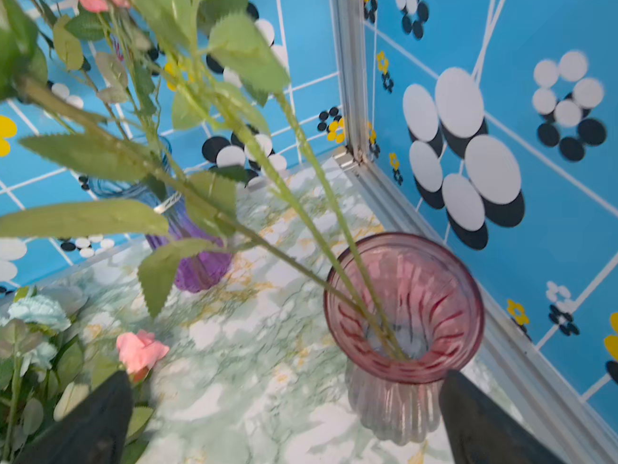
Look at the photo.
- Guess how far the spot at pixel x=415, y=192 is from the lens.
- About 56.7 centimetres from the camera.
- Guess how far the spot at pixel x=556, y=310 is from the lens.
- About 38.2 centimetres from the camera.
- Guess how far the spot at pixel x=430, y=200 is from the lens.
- About 53.2 centimetres from the camera.
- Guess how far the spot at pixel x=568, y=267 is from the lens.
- About 34.4 centimetres from the camera.
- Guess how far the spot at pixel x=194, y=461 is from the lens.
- About 36.8 centimetres from the camera.
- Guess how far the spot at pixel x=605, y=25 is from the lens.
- About 22.8 centimetres from the camera.
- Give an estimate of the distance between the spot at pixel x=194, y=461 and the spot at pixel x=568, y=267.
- Around 44.0 centimetres, point to point.
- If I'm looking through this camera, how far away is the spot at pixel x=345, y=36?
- Around 50.8 centimetres.
